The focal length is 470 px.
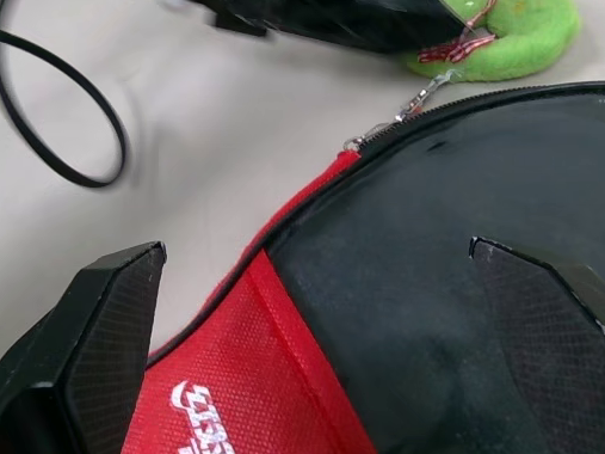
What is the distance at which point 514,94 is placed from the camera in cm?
19.3

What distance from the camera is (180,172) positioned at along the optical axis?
225 mm

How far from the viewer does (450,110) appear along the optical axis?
0.192 meters

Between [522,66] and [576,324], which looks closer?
[576,324]

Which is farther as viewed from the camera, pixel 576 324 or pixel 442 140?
pixel 442 140

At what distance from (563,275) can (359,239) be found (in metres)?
0.097

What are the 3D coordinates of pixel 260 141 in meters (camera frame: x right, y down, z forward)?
(-0.020, -0.041, 0.225)

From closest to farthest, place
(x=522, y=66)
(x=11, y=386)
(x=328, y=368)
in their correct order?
(x=11, y=386) < (x=328, y=368) < (x=522, y=66)

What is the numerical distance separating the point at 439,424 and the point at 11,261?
19.8 centimetres

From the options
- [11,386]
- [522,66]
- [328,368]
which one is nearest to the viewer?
[11,386]

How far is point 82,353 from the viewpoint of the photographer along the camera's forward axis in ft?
0.206

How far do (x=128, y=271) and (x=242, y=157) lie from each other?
0.147 meters

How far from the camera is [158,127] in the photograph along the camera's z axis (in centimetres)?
24.4

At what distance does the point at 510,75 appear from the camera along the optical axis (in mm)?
217

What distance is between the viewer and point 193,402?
0.146 metres

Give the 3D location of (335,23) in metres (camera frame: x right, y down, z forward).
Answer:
(0.014, -0.088, 0.202)

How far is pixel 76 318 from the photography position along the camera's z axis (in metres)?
0.067

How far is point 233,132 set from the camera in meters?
0.233

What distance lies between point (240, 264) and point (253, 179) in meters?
0.052

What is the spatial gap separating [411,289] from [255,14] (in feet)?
0.424

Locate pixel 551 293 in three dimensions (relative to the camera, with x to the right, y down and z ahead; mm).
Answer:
(41, 11, 80)

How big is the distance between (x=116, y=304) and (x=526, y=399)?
0.242ft
